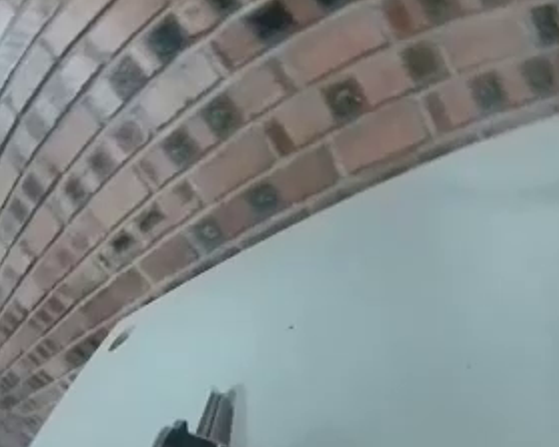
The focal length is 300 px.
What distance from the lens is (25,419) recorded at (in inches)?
32.12

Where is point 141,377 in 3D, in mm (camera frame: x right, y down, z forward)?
(-143, 146, 258)

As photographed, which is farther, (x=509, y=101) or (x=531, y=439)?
(x=509, y=101)

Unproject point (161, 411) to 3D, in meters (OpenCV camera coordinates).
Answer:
(-0.093, 0.137, 0.188)

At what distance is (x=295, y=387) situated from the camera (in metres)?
0.144

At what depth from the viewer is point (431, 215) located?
237mm

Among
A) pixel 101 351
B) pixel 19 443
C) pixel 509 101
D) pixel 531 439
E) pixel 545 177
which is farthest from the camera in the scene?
pixel 19 443

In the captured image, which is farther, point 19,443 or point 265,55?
point 19,443

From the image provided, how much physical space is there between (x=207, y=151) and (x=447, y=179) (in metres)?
0.287

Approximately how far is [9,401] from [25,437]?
37.7 cm

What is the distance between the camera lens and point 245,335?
222 mm

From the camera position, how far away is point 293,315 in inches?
8.31

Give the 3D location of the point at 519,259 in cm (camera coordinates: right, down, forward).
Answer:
(13.2, 1.0, 14.2)

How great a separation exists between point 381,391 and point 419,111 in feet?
1.120

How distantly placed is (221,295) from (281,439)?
8.77 inches

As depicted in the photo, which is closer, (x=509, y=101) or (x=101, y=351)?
(x=509, y=101)

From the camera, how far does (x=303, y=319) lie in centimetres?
20.0

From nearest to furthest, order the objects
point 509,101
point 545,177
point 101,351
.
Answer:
point 545,177, point 509,101, point 101,351

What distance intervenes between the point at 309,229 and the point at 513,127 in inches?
11.33

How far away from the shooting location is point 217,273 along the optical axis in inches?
16.20

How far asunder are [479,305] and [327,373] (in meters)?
0.086

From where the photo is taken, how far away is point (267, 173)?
0.408 m

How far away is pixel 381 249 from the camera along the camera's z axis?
22.9 centimetres
